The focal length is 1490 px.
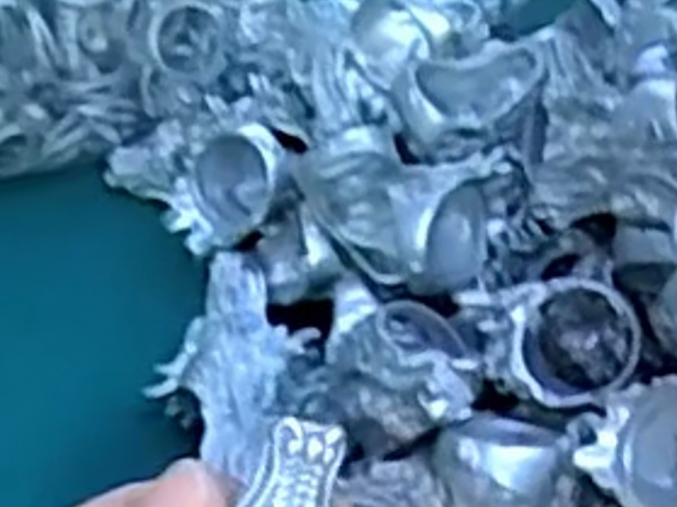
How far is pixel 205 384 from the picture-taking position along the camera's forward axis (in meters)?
0.314

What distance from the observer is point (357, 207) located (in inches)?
12.81

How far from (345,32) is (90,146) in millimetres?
75

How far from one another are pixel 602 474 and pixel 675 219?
0.161 feet

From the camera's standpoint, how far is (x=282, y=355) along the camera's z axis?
0.315 m

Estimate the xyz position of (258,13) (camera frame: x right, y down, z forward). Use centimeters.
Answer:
(-2.1, -6.2, 38.1)

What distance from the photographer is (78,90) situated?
14.43 inches

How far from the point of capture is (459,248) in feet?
1.043

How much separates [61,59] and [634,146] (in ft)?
0.485

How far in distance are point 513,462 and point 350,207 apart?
0.082m

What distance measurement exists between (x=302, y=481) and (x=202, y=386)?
89mm

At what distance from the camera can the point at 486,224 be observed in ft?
1.041

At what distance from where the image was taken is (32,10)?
0.349 metres

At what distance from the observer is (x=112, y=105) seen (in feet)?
1.232

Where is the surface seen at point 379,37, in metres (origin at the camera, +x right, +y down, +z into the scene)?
(0.010, -0.052, 0.357)

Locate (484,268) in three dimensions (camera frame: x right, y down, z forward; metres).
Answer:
(0.031, 0.003, 0.316)

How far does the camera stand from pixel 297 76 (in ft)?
1.176
